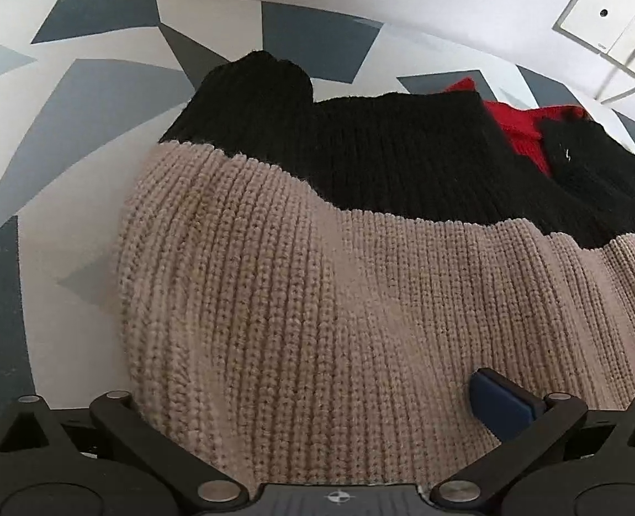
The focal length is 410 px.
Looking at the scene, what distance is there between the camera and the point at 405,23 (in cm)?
34.4

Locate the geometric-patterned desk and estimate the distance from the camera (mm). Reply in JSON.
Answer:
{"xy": [77, 117], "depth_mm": 201}

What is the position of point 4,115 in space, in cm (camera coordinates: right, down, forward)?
(-19.9, -9.2, 19.2)

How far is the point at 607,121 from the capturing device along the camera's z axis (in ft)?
1.282

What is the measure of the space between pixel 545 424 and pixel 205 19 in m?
0.327

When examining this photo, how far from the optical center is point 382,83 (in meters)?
0.278

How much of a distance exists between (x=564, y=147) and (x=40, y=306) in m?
0.371

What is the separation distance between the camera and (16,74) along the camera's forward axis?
20.9cm

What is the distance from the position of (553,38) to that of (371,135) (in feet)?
1.061

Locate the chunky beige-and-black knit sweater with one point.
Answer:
[335,284]

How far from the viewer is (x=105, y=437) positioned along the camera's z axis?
78 mm

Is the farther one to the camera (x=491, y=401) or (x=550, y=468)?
(x=491, y=401)

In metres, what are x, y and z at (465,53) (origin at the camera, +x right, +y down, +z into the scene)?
(0.142, -0.202, 0.348)

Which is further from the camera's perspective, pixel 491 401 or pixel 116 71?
pixel 116 71

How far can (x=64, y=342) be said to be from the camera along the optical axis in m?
0.144

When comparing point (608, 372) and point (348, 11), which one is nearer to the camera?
point (608, 372)

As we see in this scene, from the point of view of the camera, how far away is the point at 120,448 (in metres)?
0.073

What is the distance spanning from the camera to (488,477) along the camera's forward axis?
0.061 meters

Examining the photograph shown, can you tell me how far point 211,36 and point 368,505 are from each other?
30.0cm
